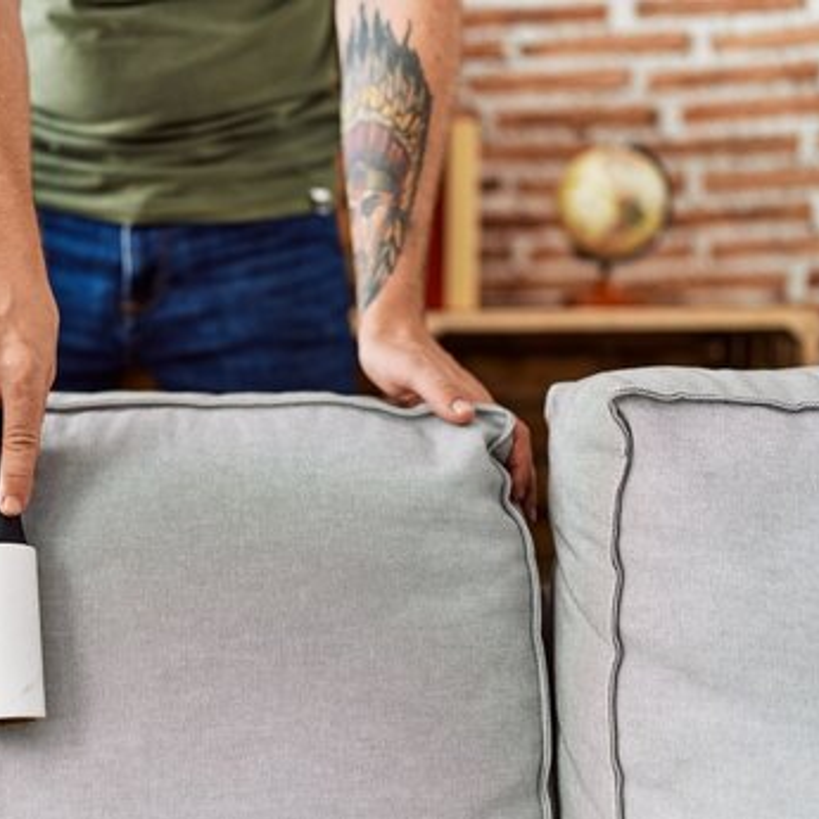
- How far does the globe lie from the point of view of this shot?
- approximately 7.6 ft
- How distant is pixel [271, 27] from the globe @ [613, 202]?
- approximately 2.9 ft
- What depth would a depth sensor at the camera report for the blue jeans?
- approximately 5.1 ft
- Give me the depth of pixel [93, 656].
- approximately 3.9 ft
